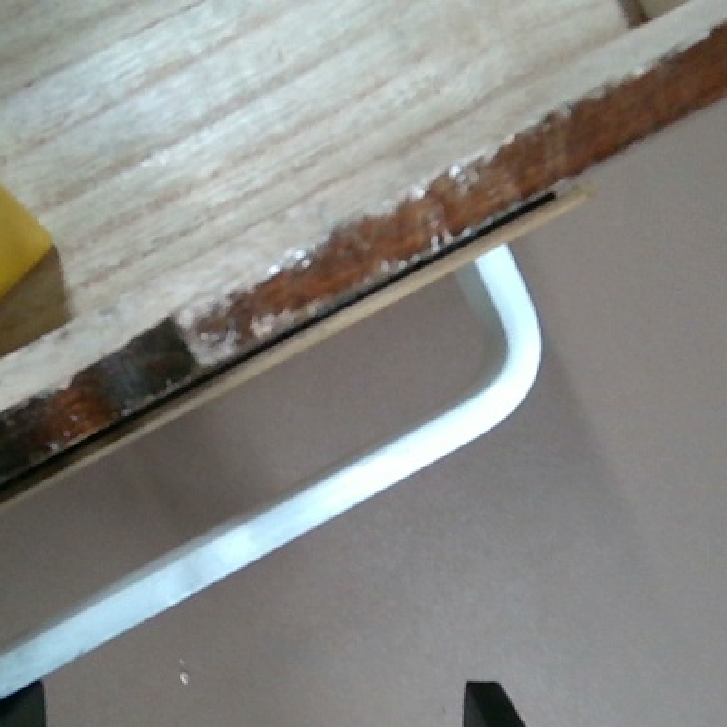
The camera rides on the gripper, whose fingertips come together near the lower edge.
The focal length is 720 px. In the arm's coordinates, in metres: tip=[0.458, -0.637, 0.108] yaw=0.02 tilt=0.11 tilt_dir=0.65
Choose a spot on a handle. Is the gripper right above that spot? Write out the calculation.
Handle: pixel (256, 532)
Spot straight below the gripper: (245, 602)
Offset right in the picture ≈ 0.001 m
Offset up in the picture ≈ 0.047 m
Picture right, in the arm's axes = (cos(yaw), sin(yaw)) = (cos(0.02), sin(0.02)) = (1.000, 0.020)
Picture up, in the arm's axes = (-sin(yaw), cos(yaw)) = (-0.020, 1.000)
Move = offset right × picture right + offset up × picture up = 0.001 × (1.000, 0.020) + 0.047 × (-0.020, 1.000) = (0.000, 0.047) m
Target = tip + move = (0.458, -0.637) + (0.000, 0.047) = (0.458, -0.590) m
Length of the move = √(0.000² + 0.047²) = 0.047 m
Lined up (within 0.02 m)? 0.047 ≥ 0.02, so no
